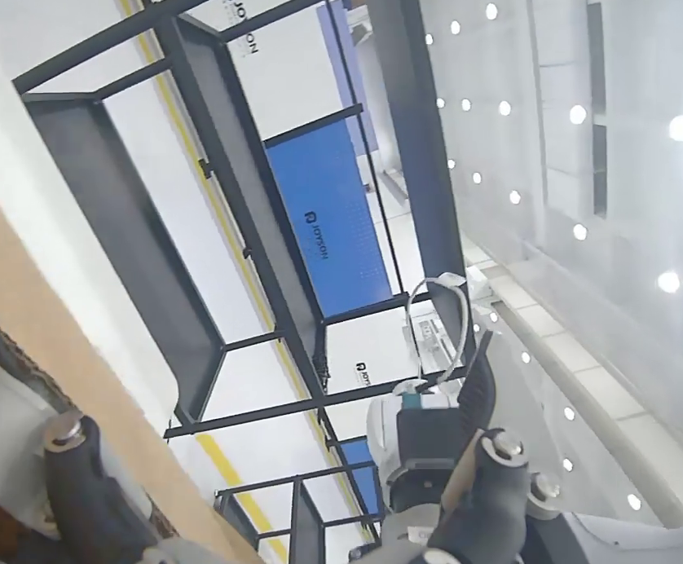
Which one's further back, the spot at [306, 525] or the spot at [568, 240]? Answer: The spot at [568, 240] is farther.
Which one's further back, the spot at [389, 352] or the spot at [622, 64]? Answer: The spot at [622, 64] is farther.
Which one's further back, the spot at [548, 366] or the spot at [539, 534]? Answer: The spot at [548, 366] is farther.
